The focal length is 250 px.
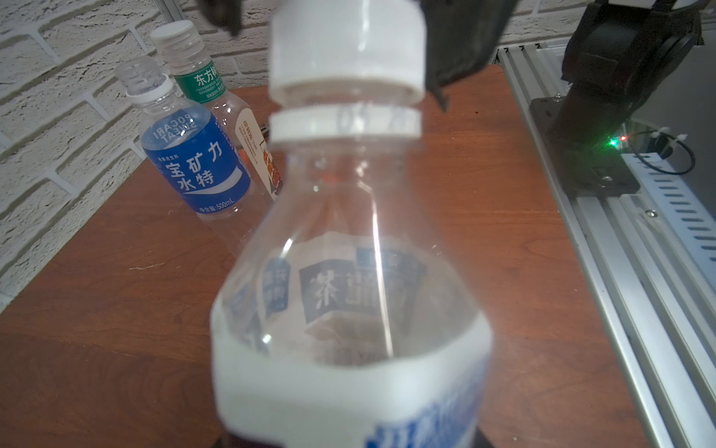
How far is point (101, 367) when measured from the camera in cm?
27.5

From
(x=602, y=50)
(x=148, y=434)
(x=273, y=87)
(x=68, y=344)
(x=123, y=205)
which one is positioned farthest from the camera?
(x=123, y=205)

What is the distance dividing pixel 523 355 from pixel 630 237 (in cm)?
17.8

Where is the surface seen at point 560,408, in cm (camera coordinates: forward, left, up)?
(19.6, -16.3, -13.0)

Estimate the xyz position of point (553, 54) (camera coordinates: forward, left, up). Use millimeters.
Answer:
(486, -390, 320)

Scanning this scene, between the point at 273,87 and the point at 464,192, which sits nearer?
the point at 273,87

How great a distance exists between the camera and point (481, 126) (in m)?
0.41

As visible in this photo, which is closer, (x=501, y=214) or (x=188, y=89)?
(x=188, y=89)

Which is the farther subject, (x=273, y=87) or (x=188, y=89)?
(x=188, y=89)

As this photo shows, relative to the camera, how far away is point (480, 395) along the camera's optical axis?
0.679 feet

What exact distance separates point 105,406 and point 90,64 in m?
0.55

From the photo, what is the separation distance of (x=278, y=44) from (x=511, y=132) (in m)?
0.43

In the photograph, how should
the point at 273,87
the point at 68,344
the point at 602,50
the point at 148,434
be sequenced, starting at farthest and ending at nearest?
the point at 68,344 → the point at 602,50 → the point at 148,434 → the point at 273,87

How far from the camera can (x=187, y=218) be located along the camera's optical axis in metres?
0.39

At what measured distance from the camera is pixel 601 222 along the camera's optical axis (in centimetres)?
27.9

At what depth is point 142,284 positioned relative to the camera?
13.01 inches

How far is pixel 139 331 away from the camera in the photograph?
0.29 metres

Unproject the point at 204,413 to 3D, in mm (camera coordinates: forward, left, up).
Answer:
(232, 137, -158)

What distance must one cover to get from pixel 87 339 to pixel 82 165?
327 mm

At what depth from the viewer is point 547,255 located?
0.872 feet

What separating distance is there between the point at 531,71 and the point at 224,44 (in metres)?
0.70

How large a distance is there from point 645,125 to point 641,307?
0.27m

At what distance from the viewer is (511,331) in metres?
0.23
